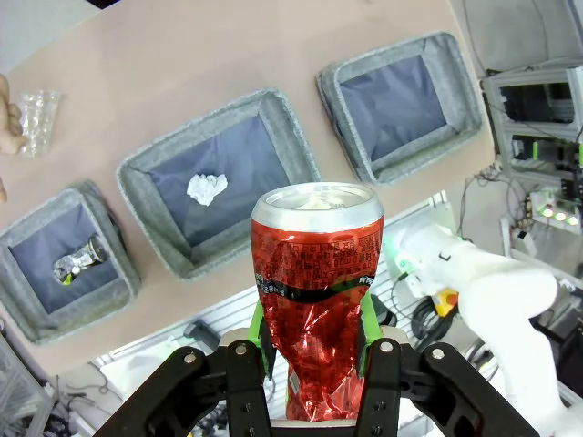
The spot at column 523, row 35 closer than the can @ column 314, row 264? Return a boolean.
False

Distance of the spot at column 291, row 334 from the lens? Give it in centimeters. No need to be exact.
12 centimeters.

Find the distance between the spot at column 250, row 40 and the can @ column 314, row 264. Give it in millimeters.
526 millimeters.

